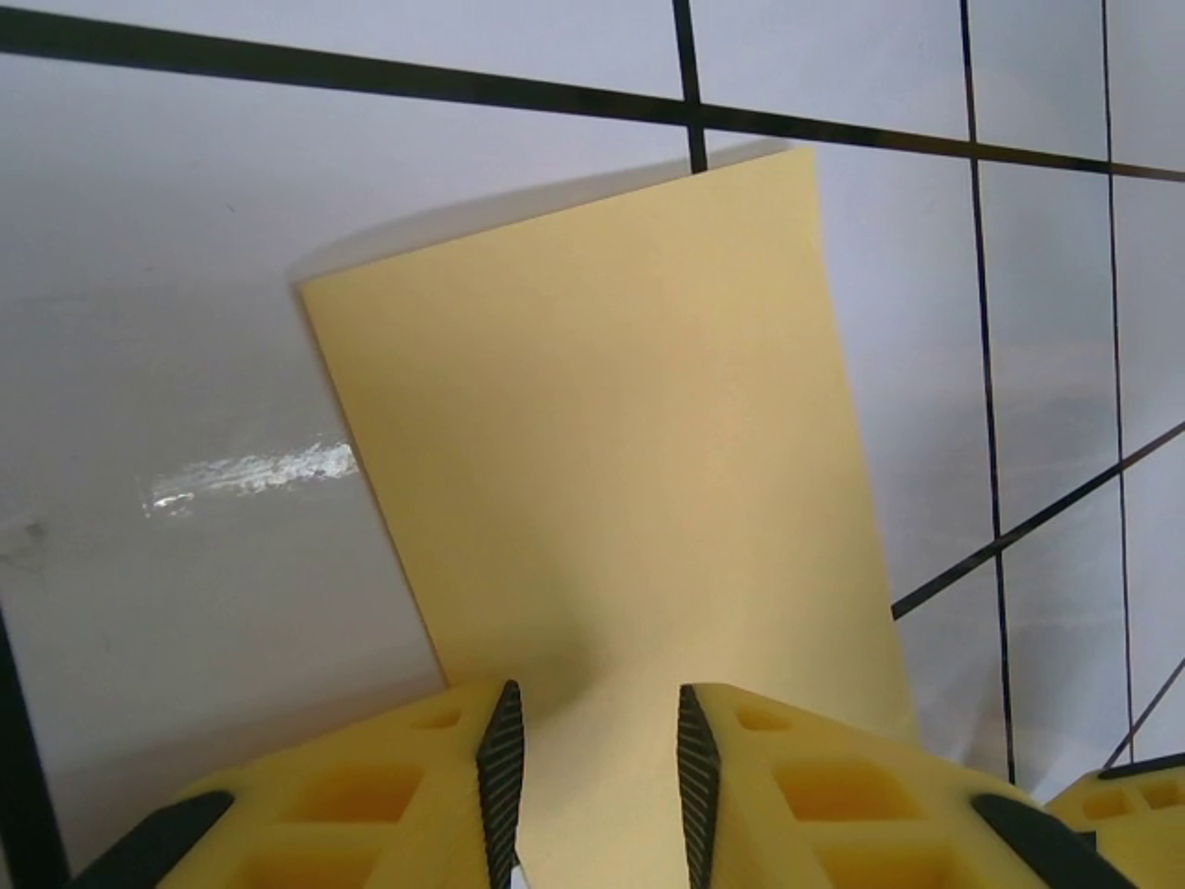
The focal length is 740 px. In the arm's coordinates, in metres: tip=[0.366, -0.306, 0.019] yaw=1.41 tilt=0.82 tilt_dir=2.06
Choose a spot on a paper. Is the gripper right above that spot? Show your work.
Paper: pixel (595, 397)
Where the gripper would land: (551, 695)
Offset right in the image ≈ 0.007 m
Offset up in the image ≈ 0.042 m
Image right, in the arm's axes = (cos(yaw), sin(yaw)) = (cos(1.41), sin(1.41)) = (0.160, 0.987)
Image up, in the arm's axes = (-sin(yaw), cos(yaw)) = (-0.987, 0.160)
Move = offset right × image right + offset up × image up = 0.007 × (0.160, 0.987) + 0.042 × (-0.987, 0.160) = (-0.040, 0.014) m
New position = tip + move = (0.366, -0.306) + (-0.040, 0.014) = (0.326, -0.292) m
Length of the move = √((-0.040)² + 0.014²) = 0.042 m
Lined up (within 0.02 m)? 0.042 ≥ 0.02, so no
